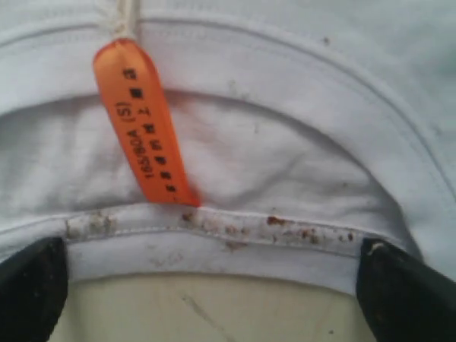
If the collar were turned to face the orange neck tag at pixel (140, 121), would it be facing to the left or right in the photo?
1) left 2) right
1)
Picture this frame reflected across its horizontal center line. On which side of the orange neck tag at pixel (140, 121), left or right, does the collar land?
1) left 2) right
2)
